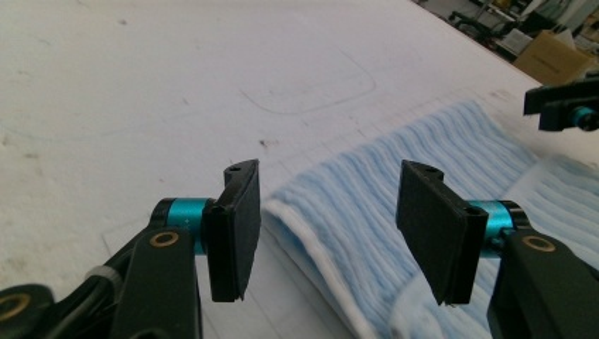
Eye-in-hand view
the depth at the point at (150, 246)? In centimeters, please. 6.3 centimeters, roughly.
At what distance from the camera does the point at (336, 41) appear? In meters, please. Somewhere near 0.341 meters.
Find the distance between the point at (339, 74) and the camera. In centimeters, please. The point at (339, 74) sits about 29.1 centimeters away.
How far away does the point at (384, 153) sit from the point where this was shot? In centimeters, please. Somewhere near 22.5 centimeters.
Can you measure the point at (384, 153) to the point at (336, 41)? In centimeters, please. About 17.7 centimeters apart.
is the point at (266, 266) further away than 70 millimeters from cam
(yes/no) Yes.
